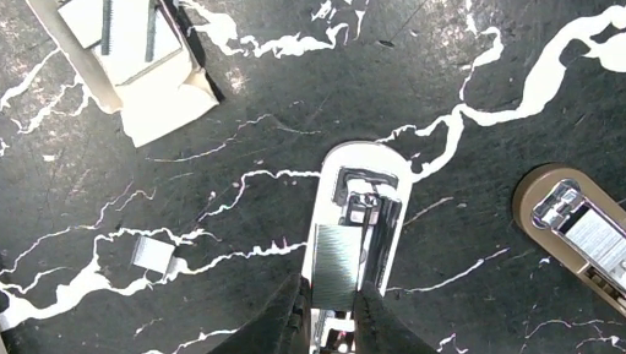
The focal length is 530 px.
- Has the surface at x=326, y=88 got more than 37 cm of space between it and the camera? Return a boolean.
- false
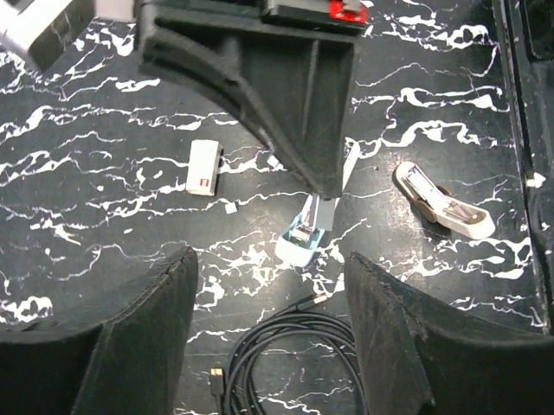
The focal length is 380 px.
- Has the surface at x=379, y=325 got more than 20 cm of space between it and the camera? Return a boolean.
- false
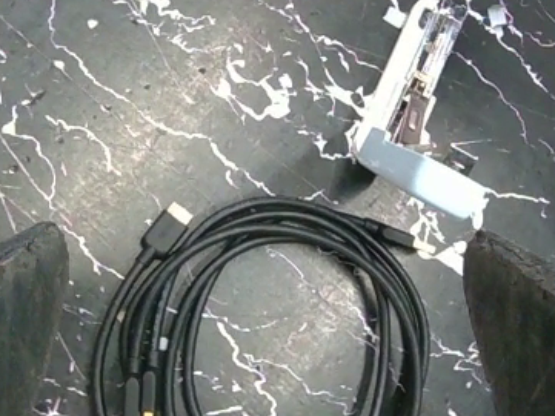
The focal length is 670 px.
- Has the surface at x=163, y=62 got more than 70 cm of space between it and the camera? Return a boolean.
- false
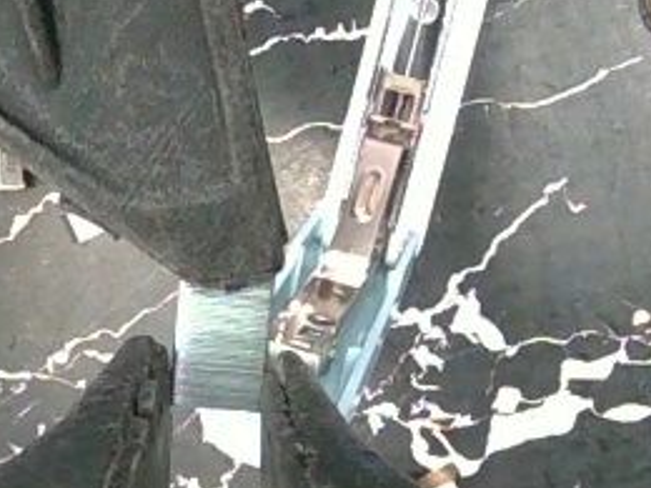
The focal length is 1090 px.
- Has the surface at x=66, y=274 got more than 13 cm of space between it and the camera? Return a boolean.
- true
